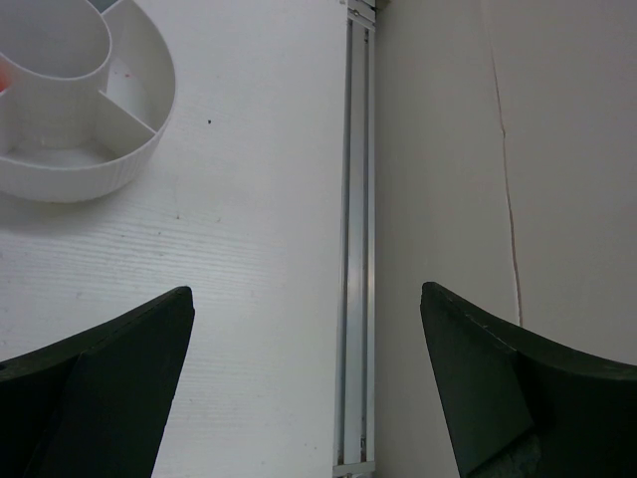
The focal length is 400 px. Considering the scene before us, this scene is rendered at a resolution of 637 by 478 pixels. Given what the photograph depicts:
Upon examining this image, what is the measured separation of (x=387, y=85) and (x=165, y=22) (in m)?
0.303

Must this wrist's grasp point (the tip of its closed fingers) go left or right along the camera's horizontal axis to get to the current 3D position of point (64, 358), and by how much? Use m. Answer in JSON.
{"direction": "left", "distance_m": 0.048}

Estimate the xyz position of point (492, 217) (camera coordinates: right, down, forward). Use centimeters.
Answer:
(17.3, -2.4, 39.5)

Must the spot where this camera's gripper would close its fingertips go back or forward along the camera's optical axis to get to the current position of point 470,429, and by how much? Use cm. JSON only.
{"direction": "back", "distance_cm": 4.9}

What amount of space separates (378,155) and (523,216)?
0.223 meters

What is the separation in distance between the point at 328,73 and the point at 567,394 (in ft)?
1.622

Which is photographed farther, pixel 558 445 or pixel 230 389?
pixel 230 389

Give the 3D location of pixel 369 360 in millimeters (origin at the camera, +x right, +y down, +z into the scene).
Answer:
(56, 137, 453)

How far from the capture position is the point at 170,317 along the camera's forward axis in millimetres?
126

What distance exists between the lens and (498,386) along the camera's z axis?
8.4cm

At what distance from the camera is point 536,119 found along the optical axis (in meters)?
0.376

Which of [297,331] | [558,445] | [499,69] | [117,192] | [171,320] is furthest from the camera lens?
[499,69]

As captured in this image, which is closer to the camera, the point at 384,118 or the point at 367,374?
the point at 367,374

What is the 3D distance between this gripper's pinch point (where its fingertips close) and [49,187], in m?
0.207

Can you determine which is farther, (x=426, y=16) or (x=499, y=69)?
(x=426, y=16)

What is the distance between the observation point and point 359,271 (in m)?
0.475

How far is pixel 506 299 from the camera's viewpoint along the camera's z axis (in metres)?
0.366

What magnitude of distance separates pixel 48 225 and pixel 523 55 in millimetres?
465

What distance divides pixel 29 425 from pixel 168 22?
0.420 m

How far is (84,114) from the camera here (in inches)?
10.04

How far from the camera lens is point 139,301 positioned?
0.320 meters

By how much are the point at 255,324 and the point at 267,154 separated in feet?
0.577

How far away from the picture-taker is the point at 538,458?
7.0 cm

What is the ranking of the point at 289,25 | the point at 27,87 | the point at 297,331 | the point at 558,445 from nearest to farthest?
1. the point at 558,445
2. the point at 27,87
3. the point at 297,331
4. the point at 289,25

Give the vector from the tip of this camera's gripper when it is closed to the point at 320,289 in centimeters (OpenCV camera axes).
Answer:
(0.5, 3.1, 26.9)

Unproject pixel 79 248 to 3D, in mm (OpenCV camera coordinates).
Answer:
(-189, 5, 304)

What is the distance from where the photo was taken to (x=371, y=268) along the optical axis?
486 millimetres
